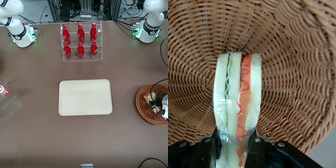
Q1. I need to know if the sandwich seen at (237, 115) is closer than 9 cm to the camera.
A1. No.

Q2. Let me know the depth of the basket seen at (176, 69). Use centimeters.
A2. 18.5 cm.

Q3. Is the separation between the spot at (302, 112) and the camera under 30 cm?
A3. Yes.

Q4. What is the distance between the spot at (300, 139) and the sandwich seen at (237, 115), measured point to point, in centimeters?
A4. 11.3 cm.

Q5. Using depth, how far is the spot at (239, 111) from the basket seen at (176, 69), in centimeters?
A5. 12.1 cm.

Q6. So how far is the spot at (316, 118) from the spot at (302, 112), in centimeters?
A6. 2.3 cm.

